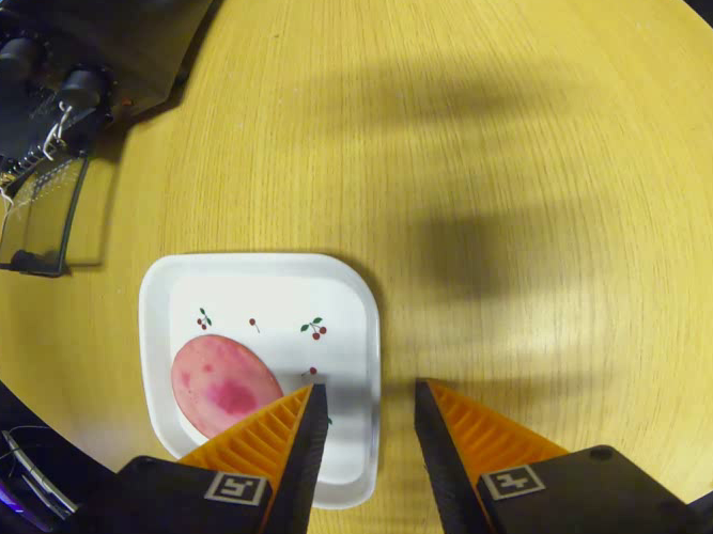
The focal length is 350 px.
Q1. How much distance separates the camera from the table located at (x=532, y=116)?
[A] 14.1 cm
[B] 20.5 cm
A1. [A]

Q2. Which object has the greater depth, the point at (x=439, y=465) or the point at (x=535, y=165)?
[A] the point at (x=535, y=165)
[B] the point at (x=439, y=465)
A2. [A]

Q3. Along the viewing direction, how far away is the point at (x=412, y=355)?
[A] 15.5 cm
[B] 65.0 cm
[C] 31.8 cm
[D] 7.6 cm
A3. [A]

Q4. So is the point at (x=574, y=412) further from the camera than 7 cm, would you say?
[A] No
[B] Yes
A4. [B]

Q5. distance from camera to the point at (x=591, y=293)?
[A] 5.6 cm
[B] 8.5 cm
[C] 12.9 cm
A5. [C]

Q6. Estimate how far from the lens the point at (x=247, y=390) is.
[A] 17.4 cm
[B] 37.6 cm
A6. [A]

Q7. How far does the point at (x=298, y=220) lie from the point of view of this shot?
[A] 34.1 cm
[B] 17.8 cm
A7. [B]

